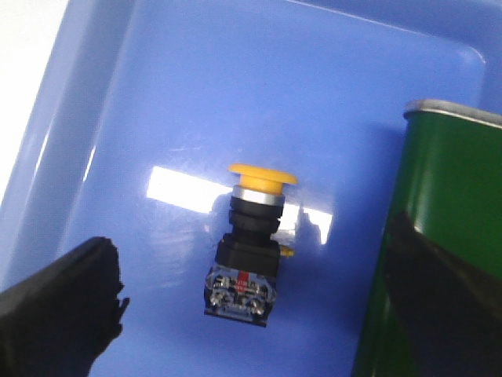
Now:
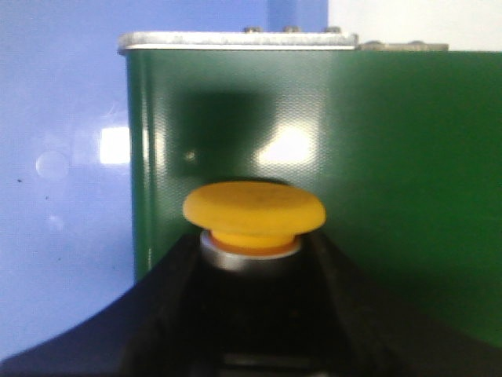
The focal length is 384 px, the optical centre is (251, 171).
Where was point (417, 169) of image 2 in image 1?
out of view
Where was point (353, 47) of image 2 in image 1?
out of view
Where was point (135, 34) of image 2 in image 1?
[429, 100]
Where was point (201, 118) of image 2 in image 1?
[463, 172]
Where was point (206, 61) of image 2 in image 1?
[477, 130]
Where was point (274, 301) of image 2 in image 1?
out of view
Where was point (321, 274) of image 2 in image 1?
on the gripper
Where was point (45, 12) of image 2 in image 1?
[297, 63]
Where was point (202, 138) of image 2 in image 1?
[460, 187]
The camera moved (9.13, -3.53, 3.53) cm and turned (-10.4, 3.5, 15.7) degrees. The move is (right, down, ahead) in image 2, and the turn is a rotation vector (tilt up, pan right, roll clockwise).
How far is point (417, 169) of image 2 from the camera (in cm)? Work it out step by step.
Same point in image 1: out of view, so can't triangulate
Depth ≈ 13.8 cm
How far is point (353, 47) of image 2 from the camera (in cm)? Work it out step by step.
Same point in image 1: out of view, so can't triangulate
Depth ≈ 13.4 cm
